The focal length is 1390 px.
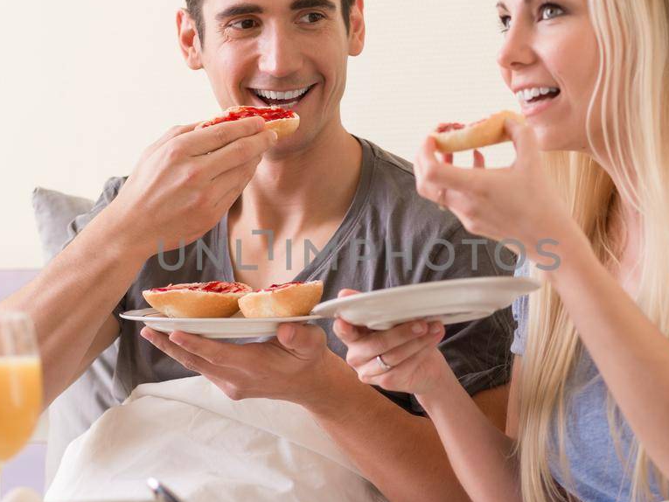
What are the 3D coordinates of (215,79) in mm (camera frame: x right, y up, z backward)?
(-209, 302, -2456)

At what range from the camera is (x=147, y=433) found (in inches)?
83.3

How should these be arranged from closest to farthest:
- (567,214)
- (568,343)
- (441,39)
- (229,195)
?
1. (567,214)
2. (568,343)
3. (229,195)
4. (441,39)

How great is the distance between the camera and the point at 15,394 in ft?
3.73

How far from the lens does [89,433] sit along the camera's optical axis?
2141mm

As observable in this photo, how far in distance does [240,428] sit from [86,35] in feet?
4.06

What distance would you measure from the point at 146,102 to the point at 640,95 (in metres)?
1.49

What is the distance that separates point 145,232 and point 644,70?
33.0 inches

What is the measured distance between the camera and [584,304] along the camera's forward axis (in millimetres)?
1466

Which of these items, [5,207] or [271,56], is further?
[5,207]

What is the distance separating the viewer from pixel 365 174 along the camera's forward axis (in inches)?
95.0

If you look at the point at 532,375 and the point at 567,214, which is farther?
the point at 532,375

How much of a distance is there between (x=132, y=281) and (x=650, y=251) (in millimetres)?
897

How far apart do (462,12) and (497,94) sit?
0.18 meters

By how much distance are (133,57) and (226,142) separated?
3.06ft

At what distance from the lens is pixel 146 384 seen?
2255mm

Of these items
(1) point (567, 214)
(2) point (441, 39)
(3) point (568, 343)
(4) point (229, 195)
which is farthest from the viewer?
(2) point (441, 39)

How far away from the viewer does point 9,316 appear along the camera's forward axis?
115 centimetres

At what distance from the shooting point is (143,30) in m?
2.98

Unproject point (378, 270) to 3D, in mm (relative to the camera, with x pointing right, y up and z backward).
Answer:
(72, -32, -2290)

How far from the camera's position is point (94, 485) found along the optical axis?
2.06 meters

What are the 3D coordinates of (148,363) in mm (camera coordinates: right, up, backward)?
(-315, -190, -2367)

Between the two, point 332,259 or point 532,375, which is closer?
point 532,375
